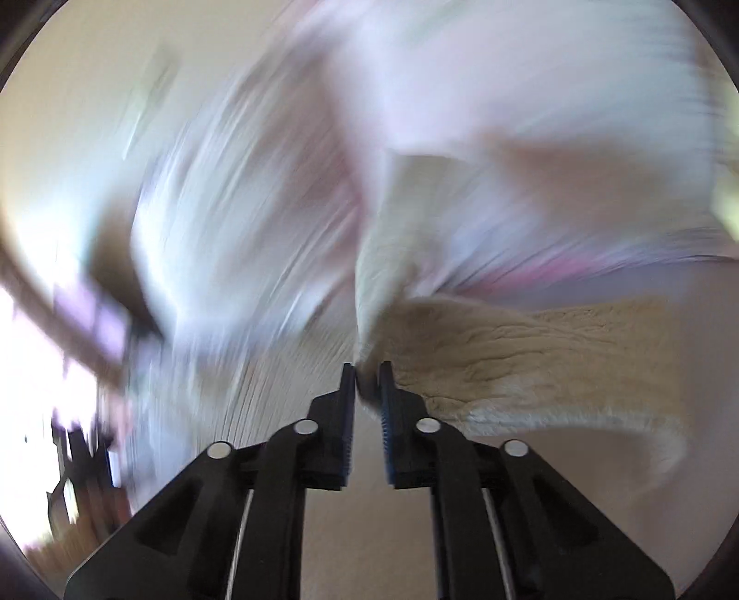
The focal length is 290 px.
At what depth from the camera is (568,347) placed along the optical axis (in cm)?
18.2

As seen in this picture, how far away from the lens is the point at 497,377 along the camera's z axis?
0.642 ft

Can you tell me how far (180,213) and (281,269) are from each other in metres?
0.152

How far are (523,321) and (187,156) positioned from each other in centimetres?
37.2

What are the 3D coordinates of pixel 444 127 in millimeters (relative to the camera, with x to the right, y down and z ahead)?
(56, -127, 177)

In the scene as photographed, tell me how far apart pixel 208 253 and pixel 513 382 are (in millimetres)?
346

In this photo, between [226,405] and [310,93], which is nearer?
[310,93]

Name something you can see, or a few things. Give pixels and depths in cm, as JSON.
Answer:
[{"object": "sweater", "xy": [531, 360], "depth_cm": 19.1}]

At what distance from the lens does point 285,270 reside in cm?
30.2

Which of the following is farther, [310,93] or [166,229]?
[166,229]

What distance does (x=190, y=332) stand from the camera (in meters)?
0.428

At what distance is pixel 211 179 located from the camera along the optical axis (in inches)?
9.66

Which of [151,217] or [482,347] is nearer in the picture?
[482,347]

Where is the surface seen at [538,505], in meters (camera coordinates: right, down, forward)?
(0.039, 0.047, 0.043)

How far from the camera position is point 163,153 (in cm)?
23.4

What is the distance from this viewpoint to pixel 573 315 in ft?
0.647

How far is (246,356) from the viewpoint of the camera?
1.236ft

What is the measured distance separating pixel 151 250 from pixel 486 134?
0.452 m
